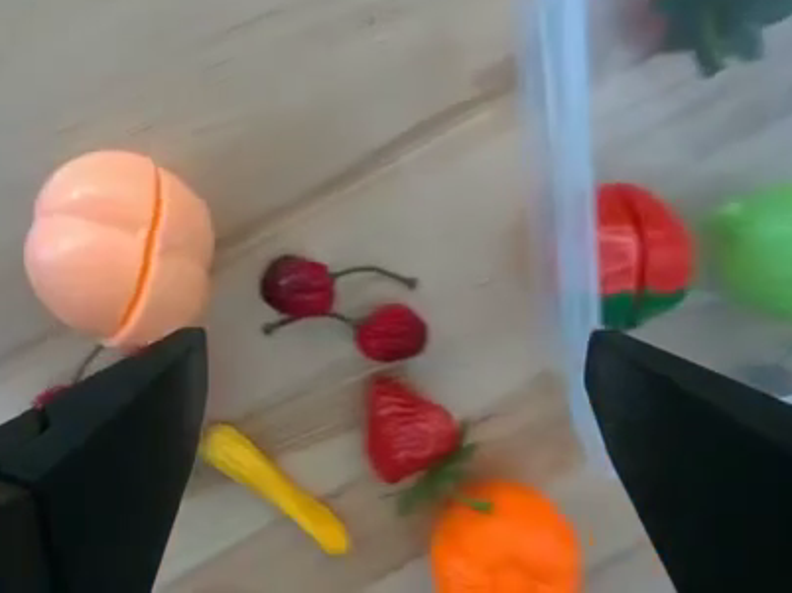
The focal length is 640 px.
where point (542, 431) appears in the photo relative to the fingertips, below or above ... below
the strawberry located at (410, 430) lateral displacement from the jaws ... 12 mm right
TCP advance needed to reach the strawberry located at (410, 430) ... 80 mm
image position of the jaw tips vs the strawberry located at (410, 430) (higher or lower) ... higher
